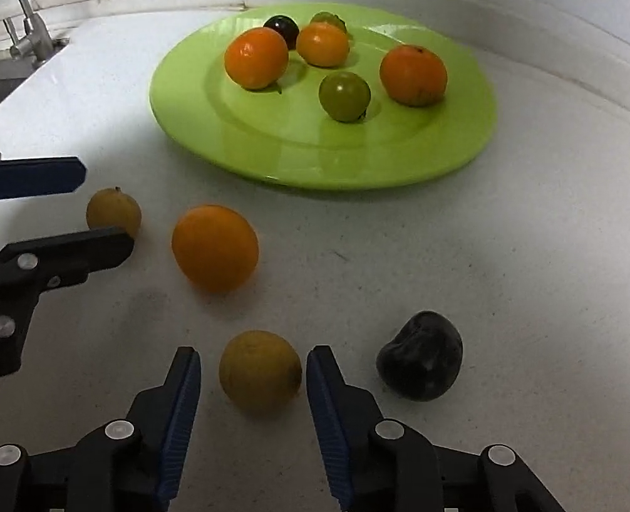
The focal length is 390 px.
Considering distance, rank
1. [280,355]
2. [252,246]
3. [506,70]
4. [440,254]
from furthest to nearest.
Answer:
[506,70], [440,254], [252,246], [280,355]

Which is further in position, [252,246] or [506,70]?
[506,70]

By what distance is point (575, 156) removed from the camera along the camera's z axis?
0.21m

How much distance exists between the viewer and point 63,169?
14.1cm

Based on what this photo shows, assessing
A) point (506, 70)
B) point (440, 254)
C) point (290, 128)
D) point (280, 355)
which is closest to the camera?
point (280, 355)

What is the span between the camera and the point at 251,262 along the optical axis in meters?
0.14

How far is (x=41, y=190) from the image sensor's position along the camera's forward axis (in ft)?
0.45

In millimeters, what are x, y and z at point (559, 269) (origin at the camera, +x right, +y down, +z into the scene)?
(124, 7, 166)

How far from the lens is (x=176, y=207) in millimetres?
176

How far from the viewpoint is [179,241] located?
14.0 cm

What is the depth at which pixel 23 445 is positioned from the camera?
10.8cm

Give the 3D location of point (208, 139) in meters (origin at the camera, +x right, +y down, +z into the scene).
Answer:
(-0.052, -0.058, 0.181)

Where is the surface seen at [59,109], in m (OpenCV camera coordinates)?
(-0.187, -0.112, 0.228)

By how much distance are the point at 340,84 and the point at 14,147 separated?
0.23 m

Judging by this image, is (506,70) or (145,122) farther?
(506,70)

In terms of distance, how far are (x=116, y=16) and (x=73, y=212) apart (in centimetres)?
30.9

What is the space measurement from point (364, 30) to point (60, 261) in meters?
0.27

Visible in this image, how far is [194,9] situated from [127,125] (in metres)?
0.20

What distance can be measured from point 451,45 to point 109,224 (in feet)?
0.84

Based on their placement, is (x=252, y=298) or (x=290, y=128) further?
(x=290, y=128)

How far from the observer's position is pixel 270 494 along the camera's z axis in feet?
0.37

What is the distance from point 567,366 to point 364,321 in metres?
0.10

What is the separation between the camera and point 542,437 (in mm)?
123
